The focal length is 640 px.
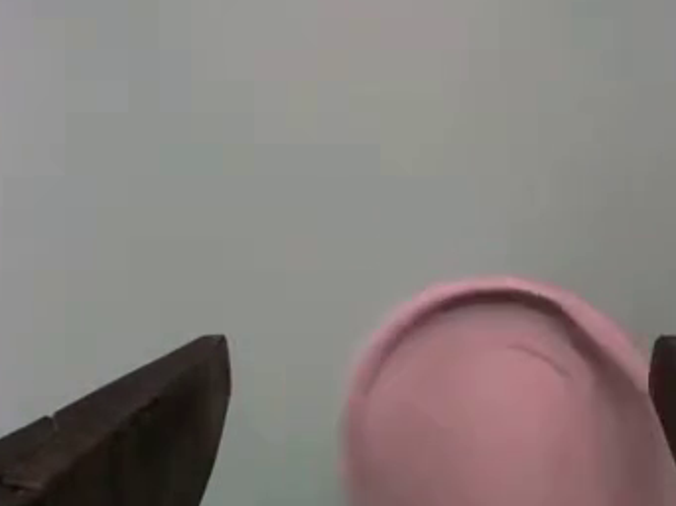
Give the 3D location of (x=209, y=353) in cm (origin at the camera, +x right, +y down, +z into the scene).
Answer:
(-1.9, 1.5, 10.0)

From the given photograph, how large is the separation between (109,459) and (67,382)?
4.59 inches

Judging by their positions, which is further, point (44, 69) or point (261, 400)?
point (44, 69)

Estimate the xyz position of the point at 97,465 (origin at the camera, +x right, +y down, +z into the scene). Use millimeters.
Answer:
(-25, 22, 69)

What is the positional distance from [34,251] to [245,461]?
86mm

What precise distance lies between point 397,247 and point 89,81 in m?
0.112

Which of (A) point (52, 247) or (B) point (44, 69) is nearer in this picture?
(A) point (52, 247)

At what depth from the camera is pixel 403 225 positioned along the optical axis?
190mm

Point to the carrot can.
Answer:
(509, 434)

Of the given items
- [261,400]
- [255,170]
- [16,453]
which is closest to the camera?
[16,453]

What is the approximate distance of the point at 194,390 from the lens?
3.64 inches

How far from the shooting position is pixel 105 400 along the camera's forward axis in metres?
0.082

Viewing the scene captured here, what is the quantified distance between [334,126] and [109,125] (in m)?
0.070

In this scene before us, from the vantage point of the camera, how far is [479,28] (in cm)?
21.5

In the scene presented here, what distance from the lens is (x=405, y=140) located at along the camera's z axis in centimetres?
20.0

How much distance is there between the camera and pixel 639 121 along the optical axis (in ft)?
0.660

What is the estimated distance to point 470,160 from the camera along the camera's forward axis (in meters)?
0.198

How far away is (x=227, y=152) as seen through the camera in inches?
7.87
